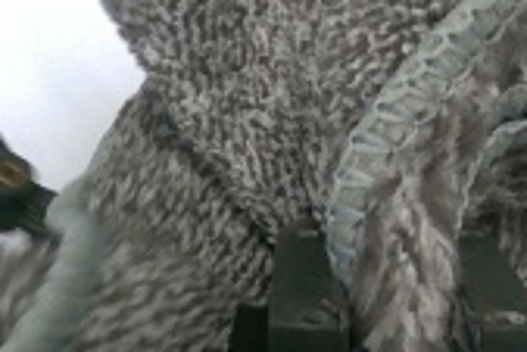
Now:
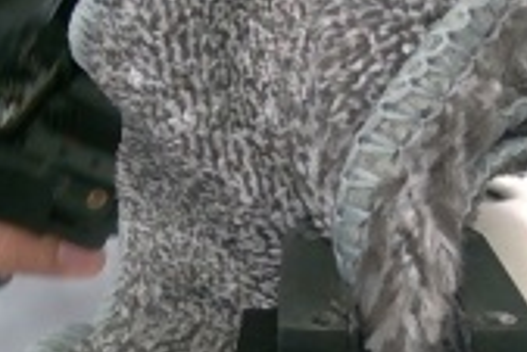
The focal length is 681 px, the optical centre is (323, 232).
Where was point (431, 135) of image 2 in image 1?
moved
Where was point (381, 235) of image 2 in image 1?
moved
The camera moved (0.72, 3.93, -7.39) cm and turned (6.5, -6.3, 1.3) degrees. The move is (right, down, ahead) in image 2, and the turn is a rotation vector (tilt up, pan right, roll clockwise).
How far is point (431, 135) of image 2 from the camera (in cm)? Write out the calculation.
Same point in image 1: it moved, so can't triangulate
Depth ≈ 8.6 cm
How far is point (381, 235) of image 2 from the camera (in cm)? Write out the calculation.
Same point in image 1: it moved, so can't triangulate
Depth ≈ 8.3 cm
